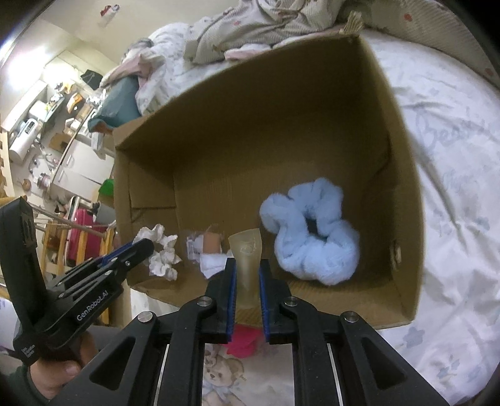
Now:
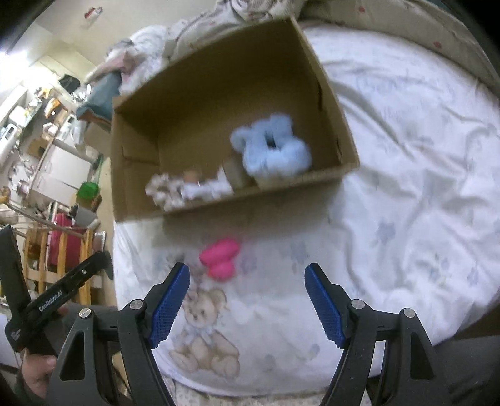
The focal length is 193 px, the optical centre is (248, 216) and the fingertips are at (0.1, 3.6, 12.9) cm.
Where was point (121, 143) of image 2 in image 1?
[127, 188]
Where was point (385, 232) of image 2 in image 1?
[413, 337]
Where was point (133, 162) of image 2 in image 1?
[144, 211]
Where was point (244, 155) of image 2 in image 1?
[277, 242]
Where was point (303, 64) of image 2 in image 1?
[367, 102]
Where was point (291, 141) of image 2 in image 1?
[337, 234]
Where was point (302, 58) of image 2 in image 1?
[368, 94]
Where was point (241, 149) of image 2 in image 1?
[273, 230]
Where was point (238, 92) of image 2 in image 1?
[271, 130]
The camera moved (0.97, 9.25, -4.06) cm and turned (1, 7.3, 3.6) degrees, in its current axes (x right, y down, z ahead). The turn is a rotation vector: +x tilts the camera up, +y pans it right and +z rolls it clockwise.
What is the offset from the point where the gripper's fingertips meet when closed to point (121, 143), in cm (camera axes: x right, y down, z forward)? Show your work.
Match in image 1: (127, 188)
Lens distortion: too large to triangulate
Estimated depth ~ 23.0 cm
Right of the camera ~ -19.3 cm
Down from the camera ~ -11.2 cm
Offset = (right, down, depth) - fingertips = (-19.3, -11.2, 23.0) - (0.1, 3.6, 12.9) = (-19.4, -14.8, 10.1) cm
Would closing now pinch that exact spot? no
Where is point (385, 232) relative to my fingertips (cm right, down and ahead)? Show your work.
Match in image 1: (413, 337)
Lens distortion: too large to triangulate
Estimated depth ~ 16.4 cm
Right of the camera ~ 14.3 cm
Down from the camera ~ 1.6 cm
Offset = (right, down, depth) - fingertips = (14.3, 1.6, 16.4) - (0.1, 3.6, 12.9) = (14.2, -2.0, 3.5) cm
Would closing now pinch that exact spot? no
